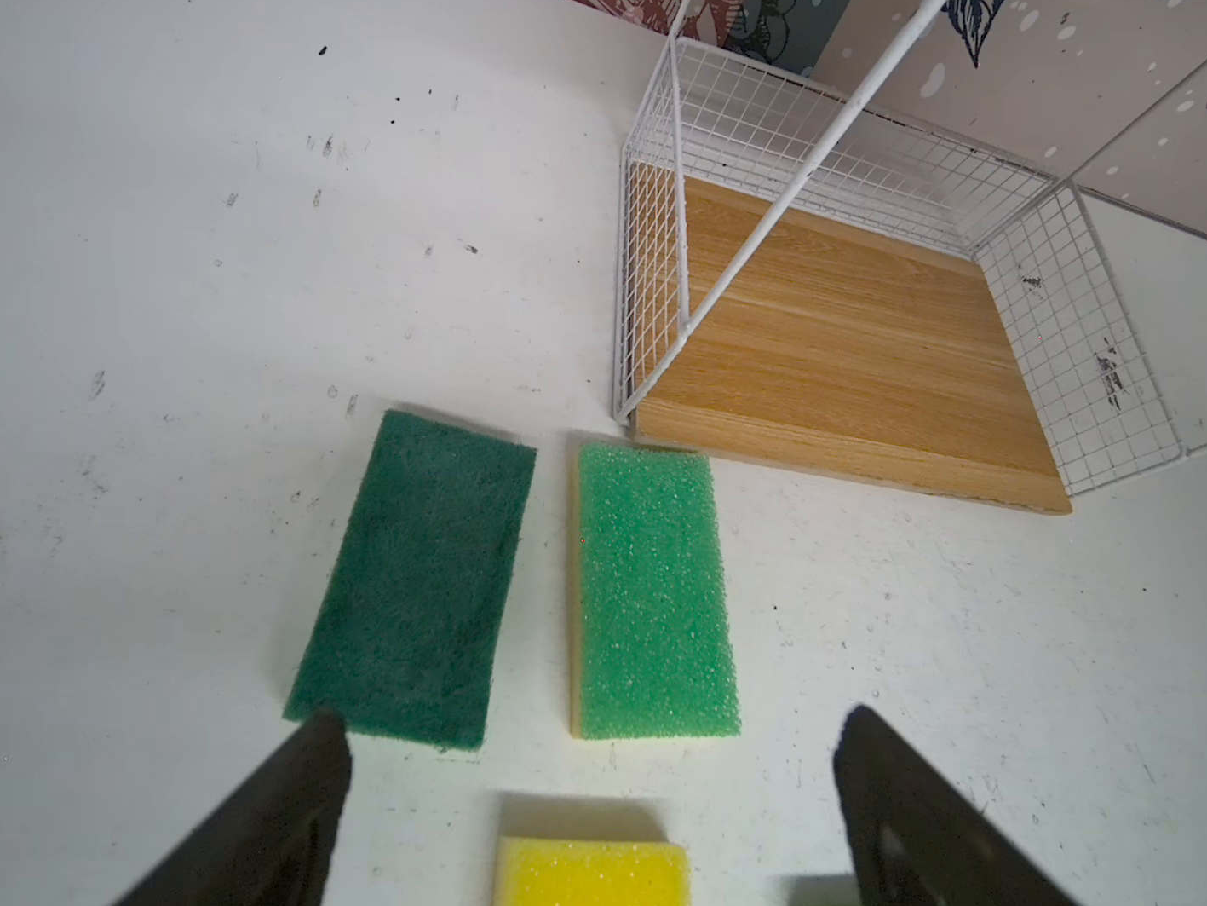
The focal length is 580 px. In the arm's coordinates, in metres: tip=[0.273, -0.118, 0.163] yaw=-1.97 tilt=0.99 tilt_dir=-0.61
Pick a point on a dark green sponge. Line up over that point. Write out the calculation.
Dark green sponge: pixel (416, 579)
Going straight down, the gripper lands at: (472, 739)
Error right in the picture ≈ -0.026 m
Error up in the picture ≈ 0.051 m
Picture right, in the arm's axes = (cos(yaw), sin(yaw)) = (cos(-1.97), sin(-1.97)) = (-0.389, -0.921)
Picture up, in the arm's axes = (-sin(yaw), cos(yaw)) = (0.921, -0.389)
Move = error right × picture right + error up × picture up = -0.026 × (-0.389, -0.921) + 0.051 × (0.921, -0.389) = (0.057, 0.004) m
Goal = tip + move = (0.273, -0.118) + (0.057, 0.004) = (0.330, -0.114) m
Distance to move = √(0.057² + 0.004²) = 0.057 m
Lined up before the move (within 0.02 m)? 0.057 ≥ 0.02, so no
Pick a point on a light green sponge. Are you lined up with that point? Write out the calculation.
Light green sponge: pixel (650, 589)
Going straight down, the gripper lands at: (472, 739)
Error right in the picture ≈ 0.072 m
Error up in the picture ≈ 0.052 m
Picture right, in the arm's axes = (cos(yaw), sin(yaw)) = (cos(-1.97), sin(-1.97)) = (-0.389, -0.921)
Picture up, in the arm's axes = (-sin(yaw), cos(yaw)) = (0.921, -0.389)
Move = error right × picture right + error up × picture up = 0.072 × (-0.389, -0.921) + 0.052 × (0.921, -0.389) = (0.020, -0.087) m
Goal = tip + move = (0.273, -0.118) + (0.020, -0.087) = (0.293, -0.205) m
Distance to move = √(0.020² + (-0.087)²) = 0.089 m
Lined up (within 0.02 m)? 0.089 ≥ 0.02, so no
